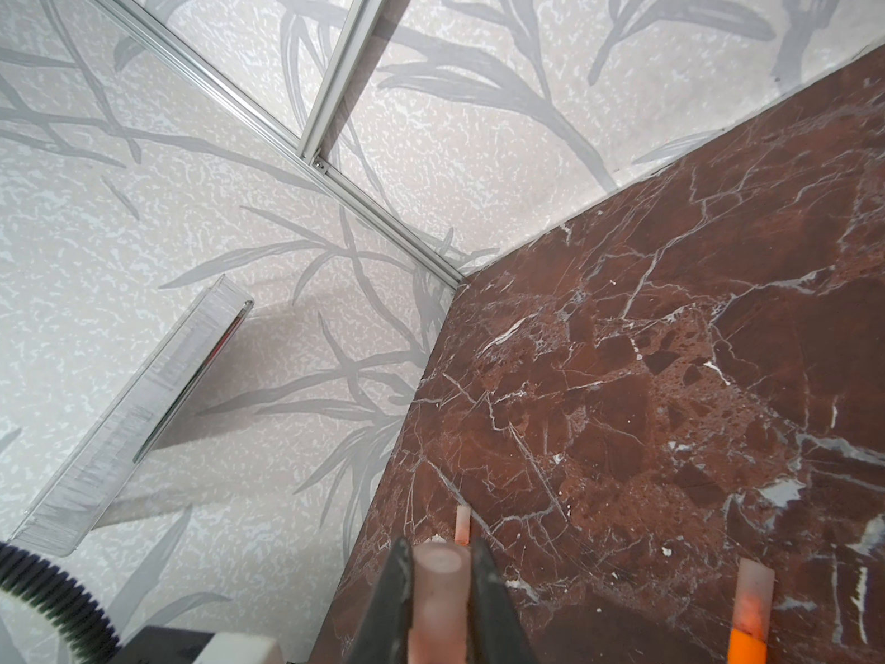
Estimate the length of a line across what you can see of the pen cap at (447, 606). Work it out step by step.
True size ≈ 1.0 cm
Opposite edges: (412, 605), (467, 607)
Size in pixels = √((467 − 412)² + (607 − 605)²) = 55 px
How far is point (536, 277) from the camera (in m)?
0.583
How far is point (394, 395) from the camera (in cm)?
77.4
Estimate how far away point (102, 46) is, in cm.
60.8
